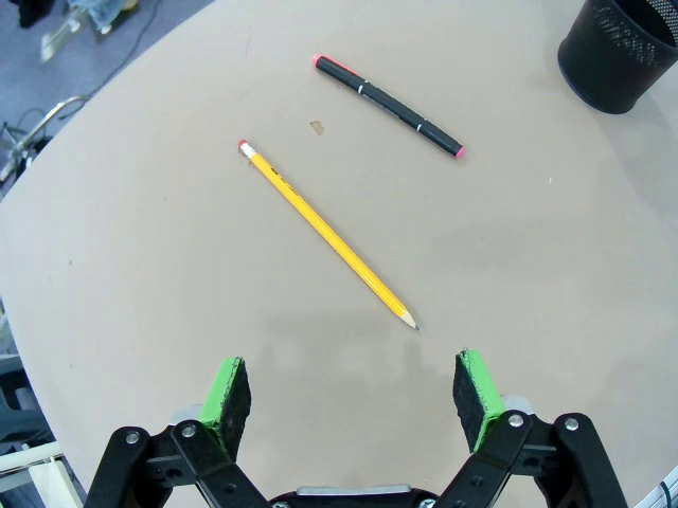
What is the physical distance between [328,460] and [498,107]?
0.917ft

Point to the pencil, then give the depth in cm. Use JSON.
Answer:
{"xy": [326, 235], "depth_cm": 25.2}

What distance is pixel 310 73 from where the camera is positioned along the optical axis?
0.898 feet

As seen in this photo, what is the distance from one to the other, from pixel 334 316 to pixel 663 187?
280 mm

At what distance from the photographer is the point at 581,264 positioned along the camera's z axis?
22.9 centimetres

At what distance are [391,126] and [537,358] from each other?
189 millimetres

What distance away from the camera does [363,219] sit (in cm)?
25.5

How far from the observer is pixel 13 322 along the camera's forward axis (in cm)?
29.8

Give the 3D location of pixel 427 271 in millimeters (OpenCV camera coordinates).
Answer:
(58, 8, 245)

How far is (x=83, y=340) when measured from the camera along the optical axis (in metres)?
0.280

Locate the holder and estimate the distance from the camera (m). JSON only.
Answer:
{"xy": [621, 52], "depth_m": 0.169}

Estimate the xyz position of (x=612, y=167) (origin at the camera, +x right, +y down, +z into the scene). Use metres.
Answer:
(0.207, -0.069, 0.231)

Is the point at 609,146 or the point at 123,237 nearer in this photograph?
the point at 609,146

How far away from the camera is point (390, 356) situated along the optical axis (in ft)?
0.795

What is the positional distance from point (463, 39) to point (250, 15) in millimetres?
186

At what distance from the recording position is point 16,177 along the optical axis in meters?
1.266

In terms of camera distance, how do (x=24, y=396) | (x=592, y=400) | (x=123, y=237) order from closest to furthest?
(x=592, y=400) → (x=123, y=237) → (x=24, y=396)

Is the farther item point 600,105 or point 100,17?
point 100,17

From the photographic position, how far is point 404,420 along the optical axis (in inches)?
9.29

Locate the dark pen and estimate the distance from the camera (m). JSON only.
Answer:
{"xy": [389, 105], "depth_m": 0.253}
